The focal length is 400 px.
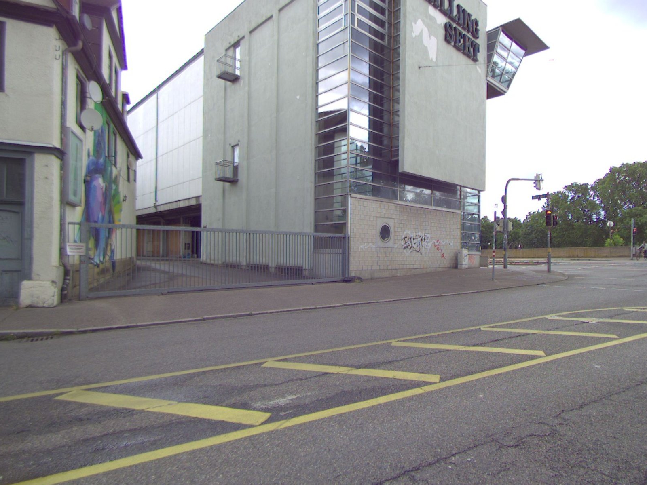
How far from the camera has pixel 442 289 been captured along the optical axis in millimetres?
13460

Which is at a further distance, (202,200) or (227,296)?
(202,200)

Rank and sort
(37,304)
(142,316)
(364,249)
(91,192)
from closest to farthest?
(142,316), (37,304), (91,192), (364,249)

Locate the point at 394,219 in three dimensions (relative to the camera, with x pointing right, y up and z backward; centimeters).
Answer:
(357, 111, -1973)

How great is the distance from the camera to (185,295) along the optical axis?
11589 mm

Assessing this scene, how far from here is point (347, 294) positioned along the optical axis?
12.3 m

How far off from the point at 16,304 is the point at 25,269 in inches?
31.3

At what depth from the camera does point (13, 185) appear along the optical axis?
1546 cm

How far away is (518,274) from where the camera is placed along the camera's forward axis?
1776 centimetres

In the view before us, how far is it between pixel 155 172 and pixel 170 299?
32.2 metres

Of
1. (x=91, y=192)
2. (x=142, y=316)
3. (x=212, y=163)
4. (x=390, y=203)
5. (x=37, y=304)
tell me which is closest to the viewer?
(x=142, y=316)

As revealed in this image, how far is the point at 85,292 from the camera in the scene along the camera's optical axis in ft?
36.0

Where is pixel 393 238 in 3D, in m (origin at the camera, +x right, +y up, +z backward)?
(3.52, 0.20, -19.69)

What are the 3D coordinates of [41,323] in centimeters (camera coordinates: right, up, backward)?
(-532, -147, -789)

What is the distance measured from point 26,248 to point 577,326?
39.0 ft

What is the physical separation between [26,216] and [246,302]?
5.40 meters

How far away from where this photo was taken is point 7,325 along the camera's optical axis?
24.7ft

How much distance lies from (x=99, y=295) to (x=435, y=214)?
1682 cm

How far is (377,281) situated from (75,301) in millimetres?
9875

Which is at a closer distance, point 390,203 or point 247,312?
point 247,312

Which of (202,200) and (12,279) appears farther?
(202,200)

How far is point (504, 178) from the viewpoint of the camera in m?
25.8

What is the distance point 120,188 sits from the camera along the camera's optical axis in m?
20.0
